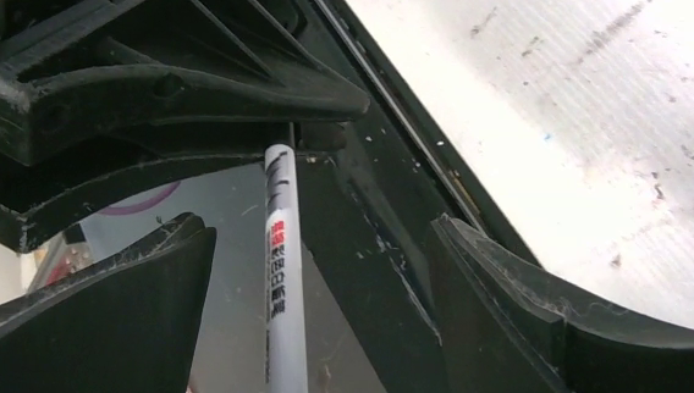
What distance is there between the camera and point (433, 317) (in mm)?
379

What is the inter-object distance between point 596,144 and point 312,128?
0.179 m

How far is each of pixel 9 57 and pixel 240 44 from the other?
0.250 feet

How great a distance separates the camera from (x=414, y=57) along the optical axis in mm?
361

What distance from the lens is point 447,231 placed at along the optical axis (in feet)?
0.419

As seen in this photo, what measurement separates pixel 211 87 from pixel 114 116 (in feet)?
0.100

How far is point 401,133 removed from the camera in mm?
379

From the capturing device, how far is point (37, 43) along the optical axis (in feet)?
0.402

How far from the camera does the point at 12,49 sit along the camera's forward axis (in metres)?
0.118

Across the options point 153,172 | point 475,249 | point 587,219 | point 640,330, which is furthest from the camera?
point 587,219

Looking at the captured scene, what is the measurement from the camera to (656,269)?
11.24 inches

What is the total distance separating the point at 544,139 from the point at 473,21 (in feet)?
0.285

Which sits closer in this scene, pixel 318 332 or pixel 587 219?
pixel 587 219

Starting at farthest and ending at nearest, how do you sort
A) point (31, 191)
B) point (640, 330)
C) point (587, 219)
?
point (587, 219) > point (31, 191) > point (640, 330)

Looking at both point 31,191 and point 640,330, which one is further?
point 31,191

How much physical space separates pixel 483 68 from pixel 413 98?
0.055 metres

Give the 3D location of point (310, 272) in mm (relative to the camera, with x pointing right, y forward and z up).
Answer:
(-31, 453, -64)

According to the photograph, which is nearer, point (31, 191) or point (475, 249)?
point (475, 249)

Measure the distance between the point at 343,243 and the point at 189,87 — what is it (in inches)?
11.19

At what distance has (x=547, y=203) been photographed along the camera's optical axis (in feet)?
1.041

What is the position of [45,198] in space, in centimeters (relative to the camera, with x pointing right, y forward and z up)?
(-8.4, 14.4, -0.1)

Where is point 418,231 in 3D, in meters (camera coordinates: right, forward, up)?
(0.050, 0.379, -0.024)

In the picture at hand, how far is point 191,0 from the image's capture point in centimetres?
16.9
